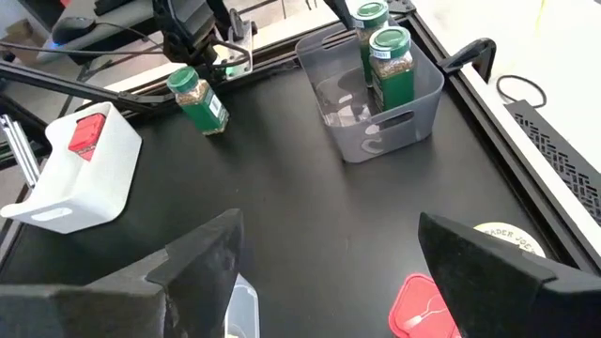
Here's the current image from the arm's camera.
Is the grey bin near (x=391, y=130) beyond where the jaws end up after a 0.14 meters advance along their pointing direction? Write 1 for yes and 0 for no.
1
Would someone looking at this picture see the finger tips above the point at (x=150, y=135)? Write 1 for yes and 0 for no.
0
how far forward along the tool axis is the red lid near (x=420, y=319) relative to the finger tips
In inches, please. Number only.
2.5
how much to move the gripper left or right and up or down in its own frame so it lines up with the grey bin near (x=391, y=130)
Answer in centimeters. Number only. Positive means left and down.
-9.0, 2.4
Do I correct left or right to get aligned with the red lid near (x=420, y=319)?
right
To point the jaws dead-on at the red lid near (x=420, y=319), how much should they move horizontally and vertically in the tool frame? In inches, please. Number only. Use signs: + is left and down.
-2.7, 4.5
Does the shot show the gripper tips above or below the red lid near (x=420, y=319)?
above
